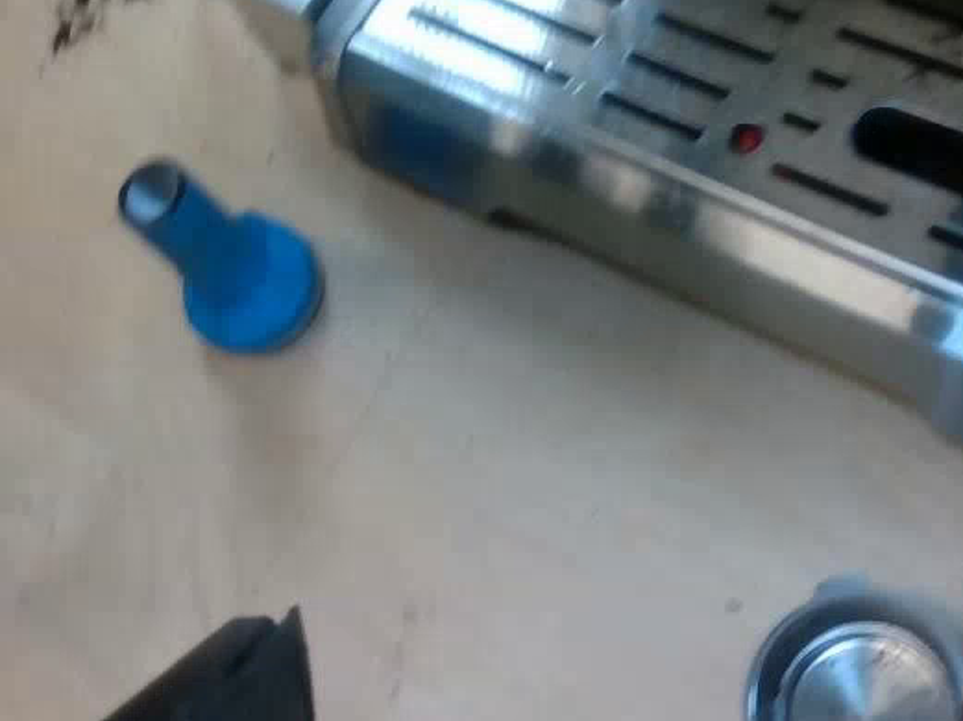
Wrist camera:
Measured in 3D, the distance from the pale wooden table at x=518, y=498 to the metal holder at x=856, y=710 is 12.8 centimeters.
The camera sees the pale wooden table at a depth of 37.3 centimeters.
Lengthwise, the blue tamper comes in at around 7.4 centimeters.
